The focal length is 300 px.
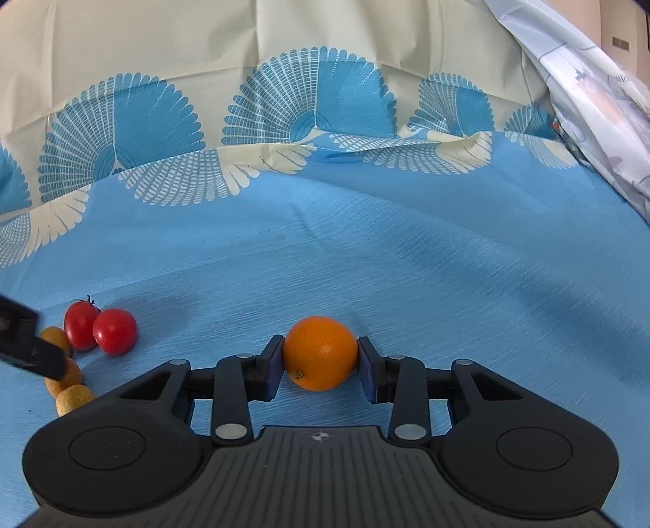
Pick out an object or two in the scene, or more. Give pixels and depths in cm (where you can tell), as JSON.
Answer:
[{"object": "white printed sheet", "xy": [588, 102]}, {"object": "orange", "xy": [320, 353], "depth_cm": 12.0}, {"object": "blue cloth", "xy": [365, 251], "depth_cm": 22.9}]

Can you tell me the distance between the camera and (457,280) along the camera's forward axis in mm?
197

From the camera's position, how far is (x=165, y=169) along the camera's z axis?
32.5 cm

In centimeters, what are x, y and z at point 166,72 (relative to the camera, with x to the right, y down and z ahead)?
(-21.4, -27.6, 31.2)

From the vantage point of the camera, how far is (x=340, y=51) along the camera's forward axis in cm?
35.7

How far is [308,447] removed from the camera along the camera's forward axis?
53 millimetres

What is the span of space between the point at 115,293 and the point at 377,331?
19.7cm

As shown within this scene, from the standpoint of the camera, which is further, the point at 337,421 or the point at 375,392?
the point at 337,421

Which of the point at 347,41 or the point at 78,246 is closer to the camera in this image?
the point at 78,246

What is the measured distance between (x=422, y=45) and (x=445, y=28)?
0.280 ft

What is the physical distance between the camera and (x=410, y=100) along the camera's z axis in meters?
0.414

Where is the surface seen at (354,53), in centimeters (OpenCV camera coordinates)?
(4.6, -32.0, 35.8)

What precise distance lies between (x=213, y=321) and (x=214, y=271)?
50 mm

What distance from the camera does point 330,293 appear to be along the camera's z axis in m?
0.197

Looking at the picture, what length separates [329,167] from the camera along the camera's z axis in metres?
0.351

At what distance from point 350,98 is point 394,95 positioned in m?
0.069

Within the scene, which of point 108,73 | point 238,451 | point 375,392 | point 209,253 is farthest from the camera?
point 108,73

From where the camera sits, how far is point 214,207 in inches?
11.38
